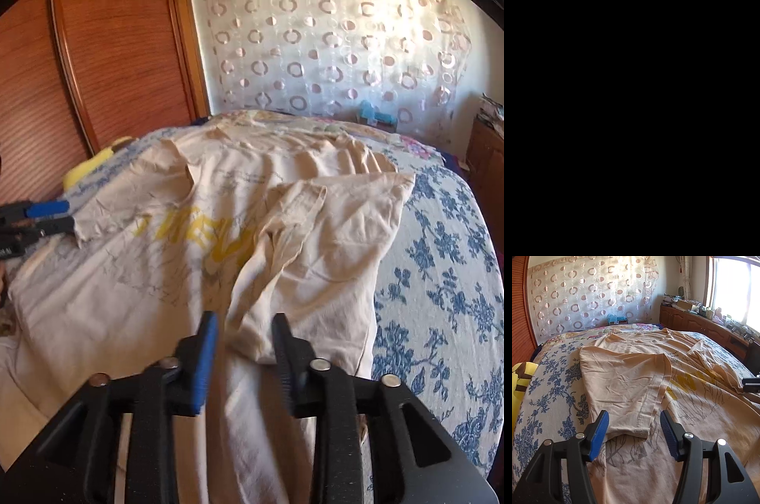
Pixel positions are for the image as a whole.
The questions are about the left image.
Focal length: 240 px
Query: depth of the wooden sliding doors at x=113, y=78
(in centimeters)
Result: 70.0 centimeters
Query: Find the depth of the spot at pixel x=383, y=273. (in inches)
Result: 6.8 inches
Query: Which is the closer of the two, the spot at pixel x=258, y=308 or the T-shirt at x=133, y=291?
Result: the spot at pixel x=258, y=308
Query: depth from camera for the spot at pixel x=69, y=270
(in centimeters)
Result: 20.6 centimeters
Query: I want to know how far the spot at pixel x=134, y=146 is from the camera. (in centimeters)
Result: 45.5 centimeters
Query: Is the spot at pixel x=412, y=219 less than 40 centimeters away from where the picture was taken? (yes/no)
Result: yes
